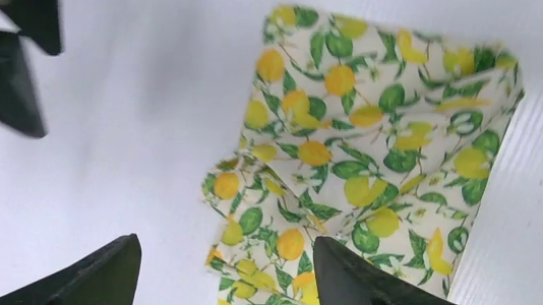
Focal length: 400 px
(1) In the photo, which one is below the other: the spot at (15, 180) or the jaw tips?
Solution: the jaw tips
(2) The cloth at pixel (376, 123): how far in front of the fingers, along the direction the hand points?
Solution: 12.8 centimeters
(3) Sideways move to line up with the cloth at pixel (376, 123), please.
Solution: 9.9 centimeters to the right
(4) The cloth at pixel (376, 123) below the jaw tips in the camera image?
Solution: no
